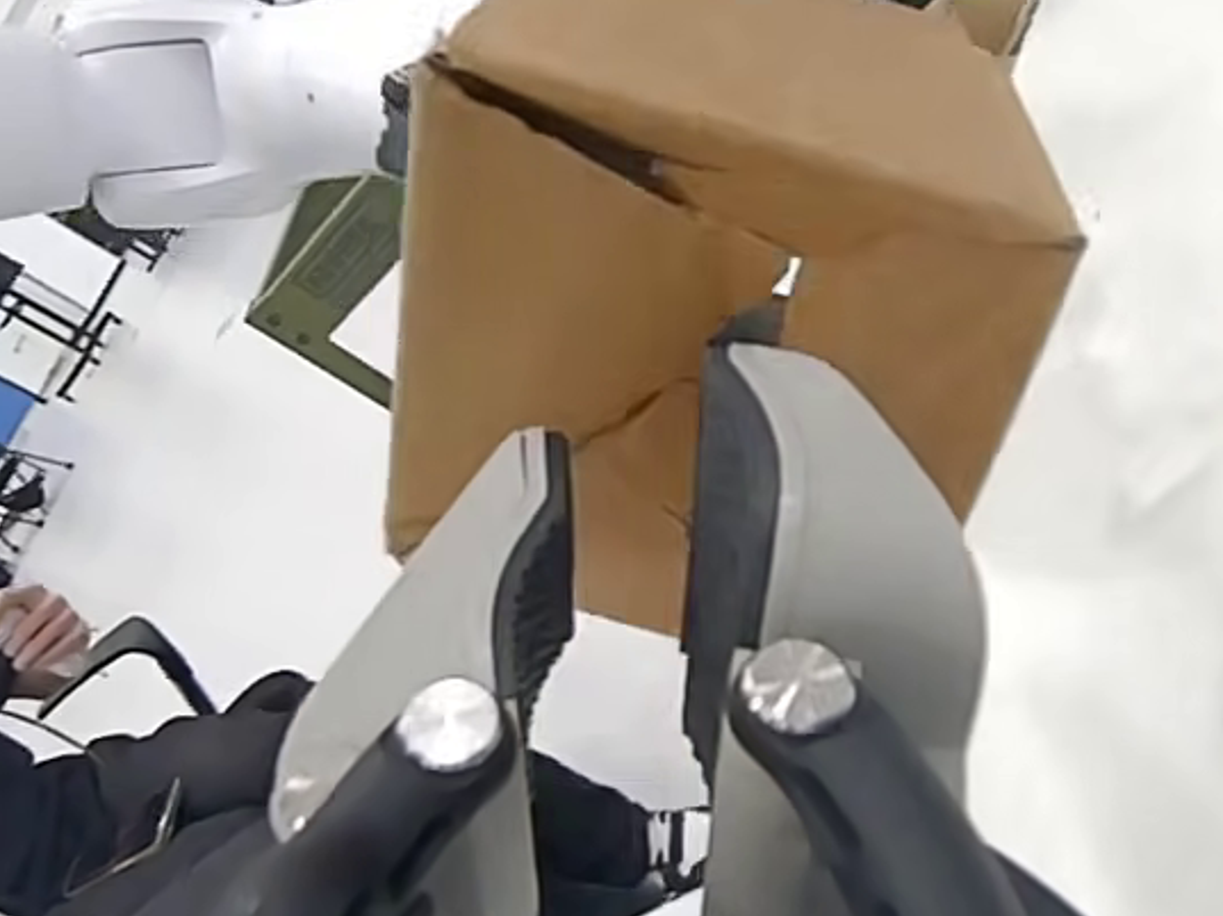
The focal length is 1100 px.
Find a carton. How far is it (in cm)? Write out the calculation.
Position in the image: (718, 192)
Edges: (403, 246), (1045, 339)
Apparent size = √((1045 - 403)² + (339 - 246)²) = 649 px
Real size ≈ 8.1 cm
Distance from the camera = focal length · real size / apparent size = 1100 · 8.1 / 649 = 13.7 cm
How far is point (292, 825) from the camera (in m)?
0.08
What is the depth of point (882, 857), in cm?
7.4
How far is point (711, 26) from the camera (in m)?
0.15
